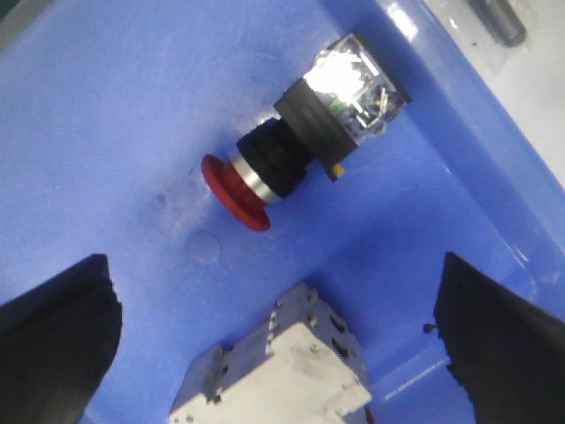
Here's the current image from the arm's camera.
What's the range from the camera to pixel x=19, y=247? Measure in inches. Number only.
8.3

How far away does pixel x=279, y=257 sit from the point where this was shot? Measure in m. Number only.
0.197

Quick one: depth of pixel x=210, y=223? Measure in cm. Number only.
19.8

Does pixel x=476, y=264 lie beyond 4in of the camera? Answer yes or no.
Yes.

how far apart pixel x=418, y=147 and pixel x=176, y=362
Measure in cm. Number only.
15.2

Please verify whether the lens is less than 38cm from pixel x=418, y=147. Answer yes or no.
Yes.

